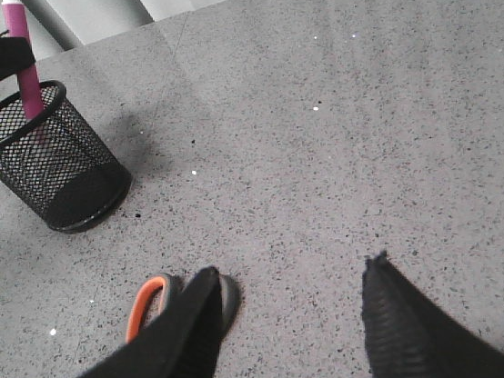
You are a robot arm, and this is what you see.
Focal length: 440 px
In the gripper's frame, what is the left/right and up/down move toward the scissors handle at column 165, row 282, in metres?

left: 0.088 meters / down: 0.107 meters

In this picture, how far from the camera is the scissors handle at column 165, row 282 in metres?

0.310 meters

